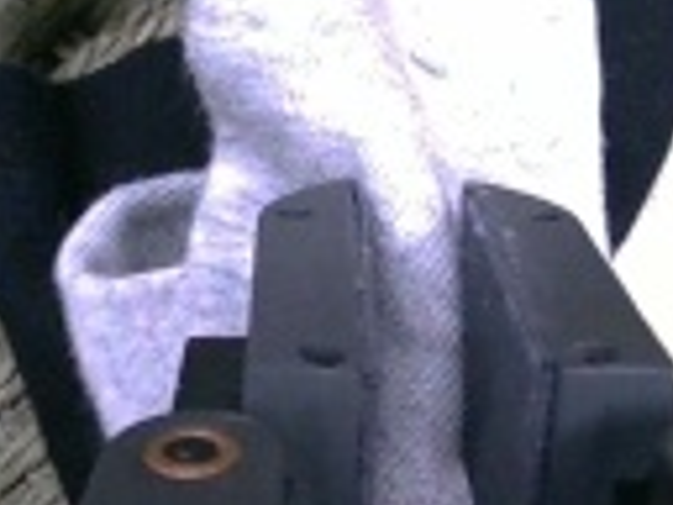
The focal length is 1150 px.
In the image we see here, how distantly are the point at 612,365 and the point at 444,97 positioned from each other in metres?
0.05

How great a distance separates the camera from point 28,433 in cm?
18.7

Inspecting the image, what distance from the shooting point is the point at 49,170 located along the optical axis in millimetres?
154

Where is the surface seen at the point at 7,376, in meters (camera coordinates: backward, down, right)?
(-0.187, 0.020, -0.054)

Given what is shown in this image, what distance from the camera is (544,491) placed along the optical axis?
3.24 inches

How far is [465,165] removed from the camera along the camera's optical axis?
122 millimetres

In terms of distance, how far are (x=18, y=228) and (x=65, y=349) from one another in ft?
0.06

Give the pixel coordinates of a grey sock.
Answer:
(391, 49)

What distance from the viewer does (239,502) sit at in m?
0.07

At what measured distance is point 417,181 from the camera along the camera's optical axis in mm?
114

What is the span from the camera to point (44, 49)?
0.629ft

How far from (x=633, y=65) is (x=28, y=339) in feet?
0.29

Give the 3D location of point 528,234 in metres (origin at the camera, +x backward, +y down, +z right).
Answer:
(-0.101, -0.002, 0.017)

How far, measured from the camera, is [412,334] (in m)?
0.11

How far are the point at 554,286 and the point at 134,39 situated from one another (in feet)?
0.39
